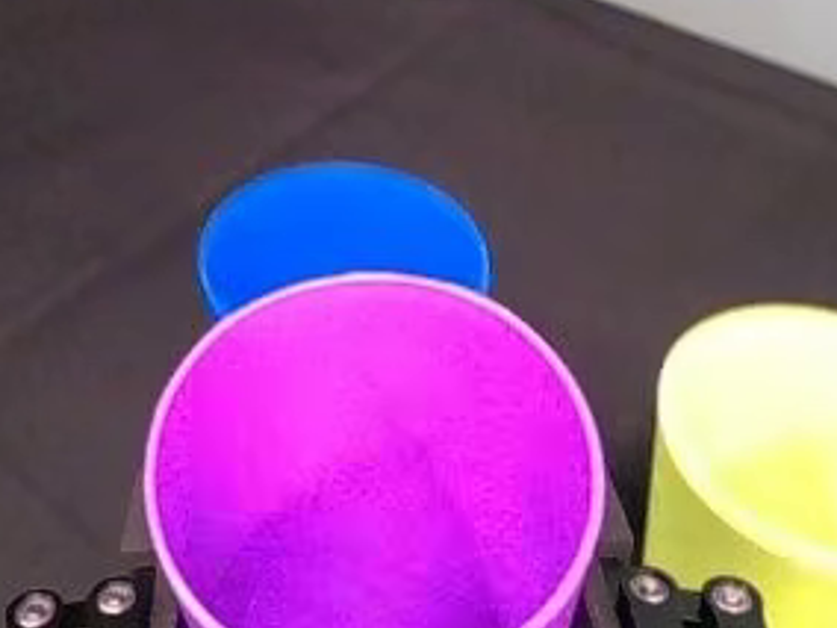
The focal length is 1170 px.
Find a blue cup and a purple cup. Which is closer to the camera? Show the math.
Blue cup: pixel (322, 219), depth: about 28.2 cm
Purple cup: pixel (375, 487), depth: about 18.6 cm
Comparison: 18.6 < 28.2
Closer to the camera: purple cup
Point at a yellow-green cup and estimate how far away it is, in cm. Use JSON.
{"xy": [832, 470], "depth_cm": 25.1}
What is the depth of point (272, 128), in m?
0.440
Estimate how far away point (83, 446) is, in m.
0.316
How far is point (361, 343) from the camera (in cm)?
17.6
